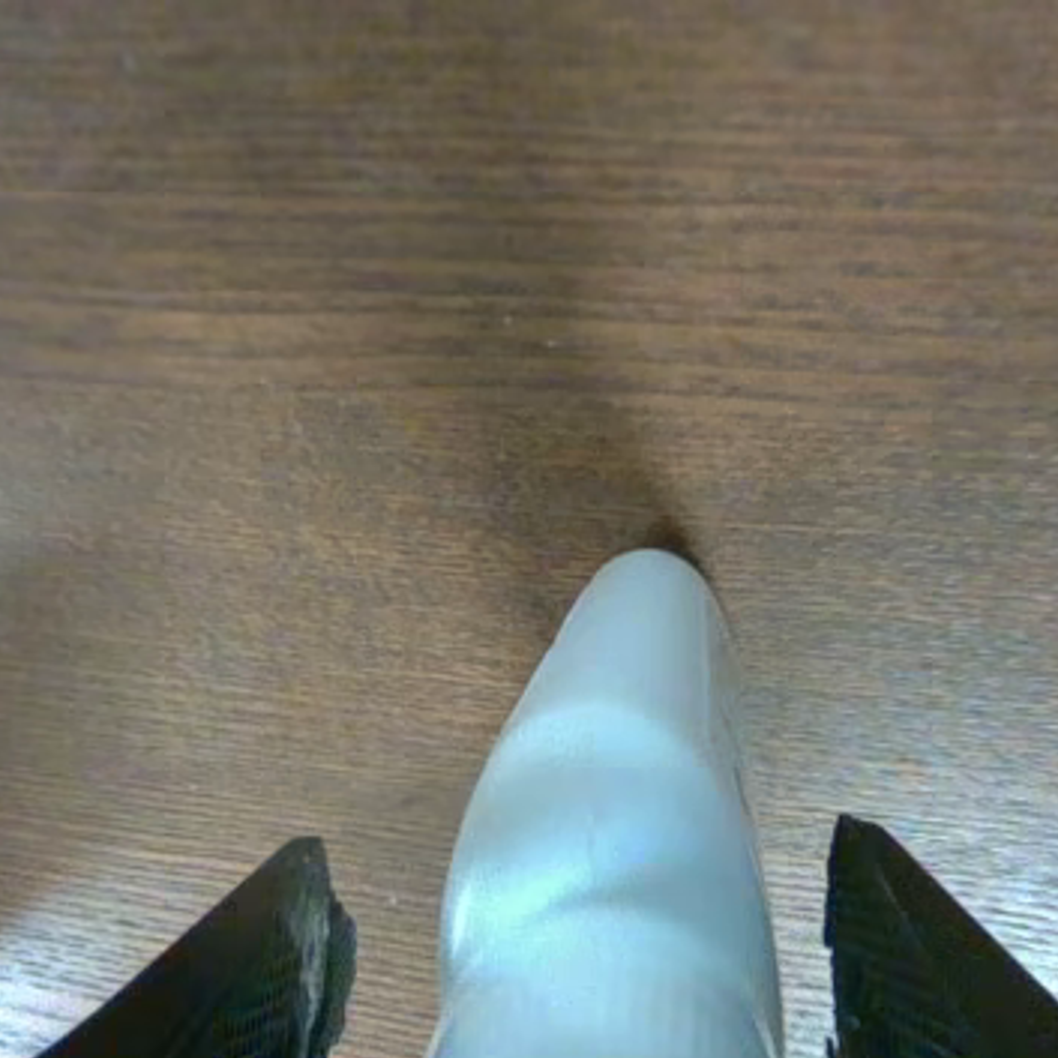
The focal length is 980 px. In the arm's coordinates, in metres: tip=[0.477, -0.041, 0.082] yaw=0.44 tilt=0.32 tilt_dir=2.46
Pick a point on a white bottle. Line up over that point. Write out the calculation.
White bottle: at (612, 978)
Going straight down, the gripper lands at: (537, 892)
Error right in the picture: about 0.008 m
Error up in the picture: about 0.001 m
Picture right, in the arm's axes = (cos(yaw), sin(yaw)) = (cos(0.44), sin(0.44)) = (0.905, 0.426)
Picture up, in the arm's axes = (-sin(yaw), cos(yaw)) = (-0.426, 0.905)
Move = error right * picture right + error up * picture up = 0.008 * (0.905, 0.426) + 0.001 * (-0.426, 0.905) = (0.007, 0.004) m
Goal = tip + move = (0.477, -0.041) + (0.007, 0.004) = (0.484, -0.037) m
Distance to move = sqrt(0.007^2 + 0.004^2) = 0.008 m
Lined up to begin with (within 0.02 m)? 0.008 < 0.02, so yes
